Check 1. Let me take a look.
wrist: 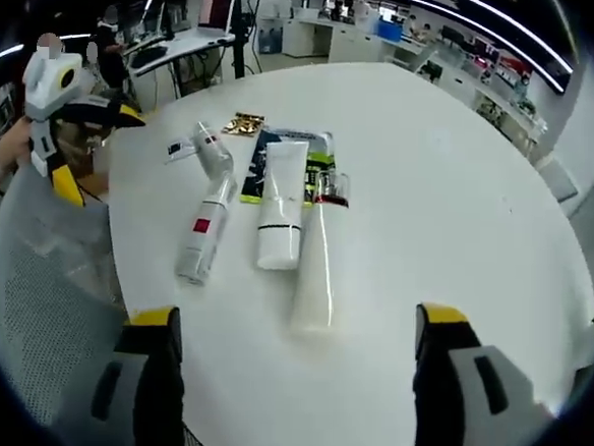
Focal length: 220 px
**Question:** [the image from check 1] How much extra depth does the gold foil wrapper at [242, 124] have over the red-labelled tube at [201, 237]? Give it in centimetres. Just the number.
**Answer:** 15.2

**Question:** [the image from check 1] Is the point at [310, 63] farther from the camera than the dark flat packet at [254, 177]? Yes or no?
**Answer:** yes

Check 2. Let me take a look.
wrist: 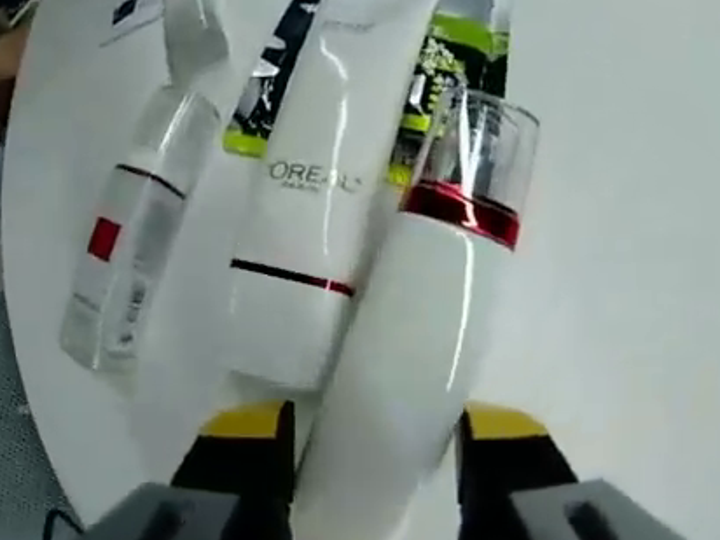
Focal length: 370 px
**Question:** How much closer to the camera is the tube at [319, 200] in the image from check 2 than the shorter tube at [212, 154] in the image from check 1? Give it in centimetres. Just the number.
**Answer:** 14.6

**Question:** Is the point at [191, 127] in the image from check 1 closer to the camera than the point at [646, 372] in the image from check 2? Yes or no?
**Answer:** no

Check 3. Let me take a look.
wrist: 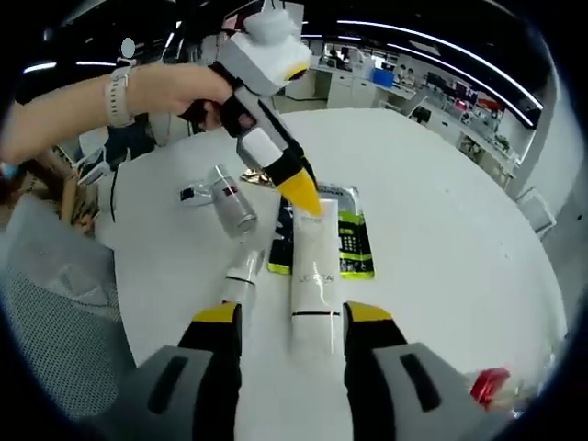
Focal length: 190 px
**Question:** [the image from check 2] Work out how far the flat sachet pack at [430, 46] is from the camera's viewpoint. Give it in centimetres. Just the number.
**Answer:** 14.7

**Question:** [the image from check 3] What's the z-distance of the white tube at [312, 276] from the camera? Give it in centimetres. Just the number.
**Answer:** 16.3

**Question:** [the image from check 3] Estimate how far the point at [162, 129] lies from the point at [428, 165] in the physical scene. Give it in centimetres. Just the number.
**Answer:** 175.1

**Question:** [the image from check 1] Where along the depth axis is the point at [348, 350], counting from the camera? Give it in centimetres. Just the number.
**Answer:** 16.5

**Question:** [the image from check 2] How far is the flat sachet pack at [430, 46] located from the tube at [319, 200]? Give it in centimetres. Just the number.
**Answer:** 10.1

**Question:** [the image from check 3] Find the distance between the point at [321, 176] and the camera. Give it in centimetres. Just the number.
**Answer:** 30.9

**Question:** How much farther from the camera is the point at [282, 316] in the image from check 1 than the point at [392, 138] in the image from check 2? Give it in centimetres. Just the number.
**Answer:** 5.9

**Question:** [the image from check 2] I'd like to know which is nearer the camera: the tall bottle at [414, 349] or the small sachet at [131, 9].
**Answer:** tall bottle

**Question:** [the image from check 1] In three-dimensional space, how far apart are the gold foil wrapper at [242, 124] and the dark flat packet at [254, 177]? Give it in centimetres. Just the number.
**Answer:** 14.0

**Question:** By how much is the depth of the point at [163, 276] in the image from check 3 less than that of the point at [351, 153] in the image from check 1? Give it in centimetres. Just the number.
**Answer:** 13.6

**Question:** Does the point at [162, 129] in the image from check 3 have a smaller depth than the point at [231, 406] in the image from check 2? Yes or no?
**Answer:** no

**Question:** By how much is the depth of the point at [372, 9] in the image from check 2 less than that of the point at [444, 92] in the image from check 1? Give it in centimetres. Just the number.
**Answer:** 50.1

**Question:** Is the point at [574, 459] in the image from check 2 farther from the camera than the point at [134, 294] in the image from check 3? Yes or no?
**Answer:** no

